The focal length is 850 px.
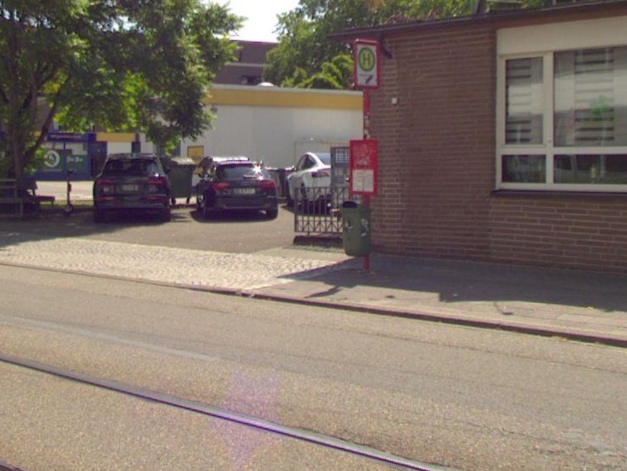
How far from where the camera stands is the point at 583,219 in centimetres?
1164

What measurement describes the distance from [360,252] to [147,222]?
986 centimetres

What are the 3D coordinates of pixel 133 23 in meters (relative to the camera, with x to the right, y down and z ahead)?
(-5.31, -6.07, 24.42)

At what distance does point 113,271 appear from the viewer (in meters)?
12.1

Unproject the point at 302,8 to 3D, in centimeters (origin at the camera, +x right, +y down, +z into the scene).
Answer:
(-94, -1836, 7046)

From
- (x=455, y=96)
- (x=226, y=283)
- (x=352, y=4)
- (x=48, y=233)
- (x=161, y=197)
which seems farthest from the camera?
(x=352, y=4)

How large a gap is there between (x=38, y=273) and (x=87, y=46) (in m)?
6.92

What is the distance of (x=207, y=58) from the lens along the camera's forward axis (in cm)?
2344

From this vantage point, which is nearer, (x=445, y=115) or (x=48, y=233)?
(x=445, y=115)

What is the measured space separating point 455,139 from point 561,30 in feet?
6.63

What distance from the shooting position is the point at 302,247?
14.2 meters

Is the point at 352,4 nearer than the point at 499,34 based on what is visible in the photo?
No

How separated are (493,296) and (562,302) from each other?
27.7 inches

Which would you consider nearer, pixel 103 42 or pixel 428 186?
pixel 428 186

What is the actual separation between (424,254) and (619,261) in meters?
2.71

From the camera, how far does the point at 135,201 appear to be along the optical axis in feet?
64.4

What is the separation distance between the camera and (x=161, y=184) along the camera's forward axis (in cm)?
1973

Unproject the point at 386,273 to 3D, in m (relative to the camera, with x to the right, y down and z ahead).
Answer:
(0.91, 0.46, 11.41)

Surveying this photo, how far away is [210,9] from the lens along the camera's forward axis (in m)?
23.2

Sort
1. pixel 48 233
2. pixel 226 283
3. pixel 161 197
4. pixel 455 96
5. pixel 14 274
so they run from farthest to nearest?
pixel 161 197, pixel 48 233, pixel 455 96, pixel 14 274, pixel 226 283

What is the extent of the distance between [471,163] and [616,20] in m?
2.62

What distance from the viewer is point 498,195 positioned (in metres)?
12.3

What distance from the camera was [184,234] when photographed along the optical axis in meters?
16.9
